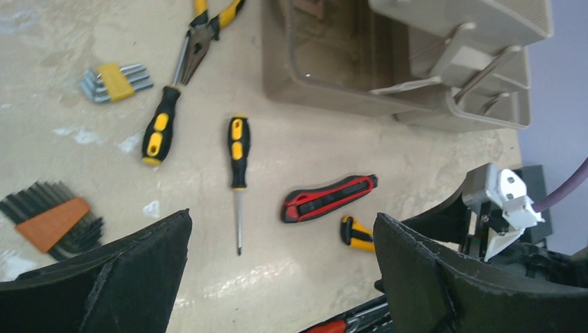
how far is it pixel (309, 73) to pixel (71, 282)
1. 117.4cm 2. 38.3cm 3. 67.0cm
2.
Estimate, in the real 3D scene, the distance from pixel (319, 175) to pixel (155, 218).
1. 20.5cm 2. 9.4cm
1.
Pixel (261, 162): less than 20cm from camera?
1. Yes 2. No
2.
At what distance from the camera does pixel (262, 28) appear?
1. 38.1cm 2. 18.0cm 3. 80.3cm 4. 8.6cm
1.
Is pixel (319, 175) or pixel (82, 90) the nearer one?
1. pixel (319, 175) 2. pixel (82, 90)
2.
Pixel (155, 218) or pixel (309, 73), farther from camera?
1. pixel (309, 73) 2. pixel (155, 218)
1.
